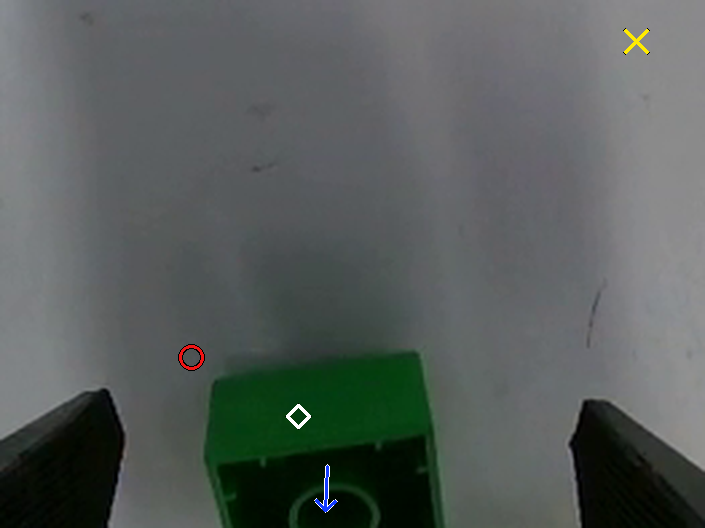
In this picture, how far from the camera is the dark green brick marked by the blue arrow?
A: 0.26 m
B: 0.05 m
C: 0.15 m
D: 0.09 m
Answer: C
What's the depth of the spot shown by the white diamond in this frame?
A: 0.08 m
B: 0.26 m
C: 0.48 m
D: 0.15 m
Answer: D
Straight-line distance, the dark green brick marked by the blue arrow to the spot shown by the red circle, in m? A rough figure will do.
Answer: 0.03 m
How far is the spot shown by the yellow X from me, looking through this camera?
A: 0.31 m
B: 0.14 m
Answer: B
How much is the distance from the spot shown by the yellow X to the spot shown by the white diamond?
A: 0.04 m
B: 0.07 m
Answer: B
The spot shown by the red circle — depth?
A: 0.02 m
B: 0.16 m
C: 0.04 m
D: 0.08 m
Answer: B
